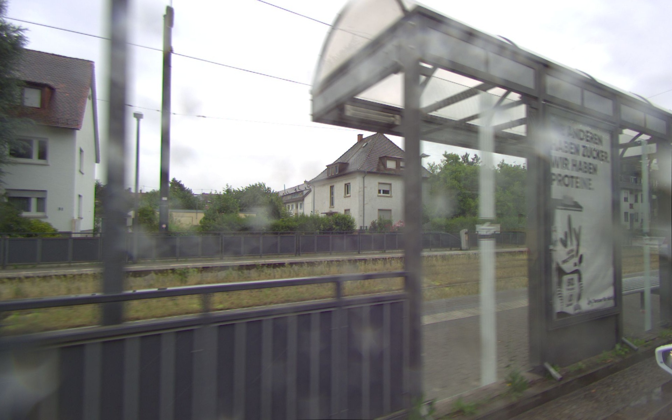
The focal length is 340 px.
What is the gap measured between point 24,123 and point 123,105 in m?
20.5

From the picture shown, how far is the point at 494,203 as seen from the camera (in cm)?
3054

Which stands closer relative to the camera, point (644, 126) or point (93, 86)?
point (93, 86)

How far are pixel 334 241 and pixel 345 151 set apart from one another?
3278cm

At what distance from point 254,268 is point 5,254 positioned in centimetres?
661

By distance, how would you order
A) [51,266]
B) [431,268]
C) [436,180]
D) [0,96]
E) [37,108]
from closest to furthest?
[51,266] → [431,268] → [0,96] → [37,108] → [436,180]

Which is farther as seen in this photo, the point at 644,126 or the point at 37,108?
the point at 37,108

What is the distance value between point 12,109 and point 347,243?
16.4m

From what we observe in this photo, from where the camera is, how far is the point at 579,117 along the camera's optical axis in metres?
3.22

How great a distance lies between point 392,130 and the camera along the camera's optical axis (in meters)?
3.99

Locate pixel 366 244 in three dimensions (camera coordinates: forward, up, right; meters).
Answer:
(15.37, -1.37, 1.26)

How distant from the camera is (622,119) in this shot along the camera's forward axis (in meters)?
3.68

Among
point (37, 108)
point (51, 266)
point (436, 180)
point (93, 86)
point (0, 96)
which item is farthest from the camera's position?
point (436, 180)

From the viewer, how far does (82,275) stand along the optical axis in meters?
8.22

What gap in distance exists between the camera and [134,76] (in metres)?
1.49

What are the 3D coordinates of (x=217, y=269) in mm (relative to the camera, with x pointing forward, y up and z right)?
(9848, -1560, -3449)

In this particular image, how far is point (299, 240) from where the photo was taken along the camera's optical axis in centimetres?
1379

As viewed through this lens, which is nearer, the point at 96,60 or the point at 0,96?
the point at 96,60

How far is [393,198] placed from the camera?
1541 inches

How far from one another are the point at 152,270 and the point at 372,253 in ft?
24.1

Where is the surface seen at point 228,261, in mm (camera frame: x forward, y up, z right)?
(10039, -1365, -3218)

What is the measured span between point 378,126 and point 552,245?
83.3 inches

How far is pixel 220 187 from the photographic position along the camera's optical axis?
20.1 metres
